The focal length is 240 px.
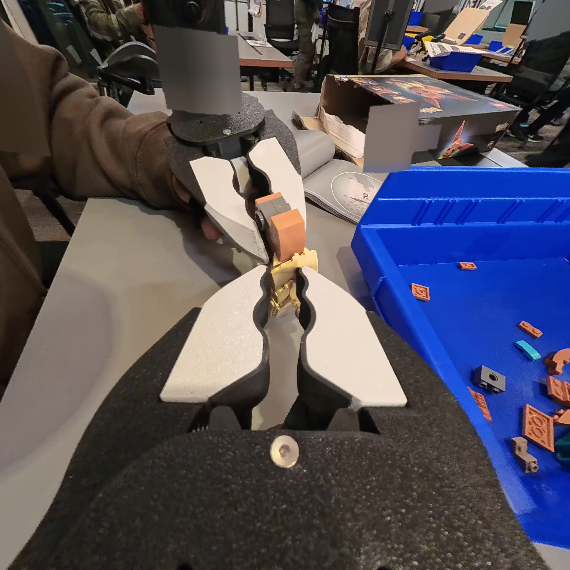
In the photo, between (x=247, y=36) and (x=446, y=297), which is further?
(x=247, y=36)

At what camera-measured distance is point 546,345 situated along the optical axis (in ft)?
0.696

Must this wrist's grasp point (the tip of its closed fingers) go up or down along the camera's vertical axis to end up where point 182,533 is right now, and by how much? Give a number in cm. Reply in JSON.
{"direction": "down", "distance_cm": 5.0}

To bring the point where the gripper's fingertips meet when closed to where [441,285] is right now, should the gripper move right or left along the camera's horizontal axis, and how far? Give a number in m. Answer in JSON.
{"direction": "right", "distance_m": 0.164}

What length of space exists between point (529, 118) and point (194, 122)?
486.8 cm

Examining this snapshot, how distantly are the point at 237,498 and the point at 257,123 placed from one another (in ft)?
0.699

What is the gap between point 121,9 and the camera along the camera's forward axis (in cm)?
127.1

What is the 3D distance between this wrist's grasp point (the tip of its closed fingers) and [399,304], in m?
0.088

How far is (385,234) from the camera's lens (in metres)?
0.226

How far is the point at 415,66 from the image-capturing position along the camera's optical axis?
177.5 cm

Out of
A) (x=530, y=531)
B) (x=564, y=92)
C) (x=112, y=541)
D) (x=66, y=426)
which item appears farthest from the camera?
(x=564, y=92)

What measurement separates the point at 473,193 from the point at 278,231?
7.79 inches

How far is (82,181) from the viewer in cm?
28.7

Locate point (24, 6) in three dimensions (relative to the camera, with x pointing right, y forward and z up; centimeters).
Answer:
(-256.6, 235.6, 273.9)

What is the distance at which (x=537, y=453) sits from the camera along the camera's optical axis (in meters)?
0.158

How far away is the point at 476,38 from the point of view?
3.112 metres

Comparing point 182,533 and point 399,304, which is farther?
point 399,304

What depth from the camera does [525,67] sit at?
2.384 m

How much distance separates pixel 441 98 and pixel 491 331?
1.565ft

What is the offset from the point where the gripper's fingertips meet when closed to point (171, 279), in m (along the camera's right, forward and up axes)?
(-0.109, 0.085, -0.003)

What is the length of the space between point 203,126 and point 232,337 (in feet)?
0.568

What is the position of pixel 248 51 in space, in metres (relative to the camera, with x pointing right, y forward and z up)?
(-0.240, 1.564, 1.529)

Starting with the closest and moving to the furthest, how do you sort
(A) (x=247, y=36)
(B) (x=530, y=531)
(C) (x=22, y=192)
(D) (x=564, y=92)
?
(B) (x=530, y=531), (C) (x=22, y=192), (A) (x=247, y=36), (D) (x=564, y=92)

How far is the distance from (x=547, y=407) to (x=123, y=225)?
422 millimetres

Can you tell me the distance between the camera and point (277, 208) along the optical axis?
0.138 metres

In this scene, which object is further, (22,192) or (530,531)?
(22,192)

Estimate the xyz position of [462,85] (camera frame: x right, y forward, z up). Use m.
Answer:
(1.447, 1.947, 1.621)
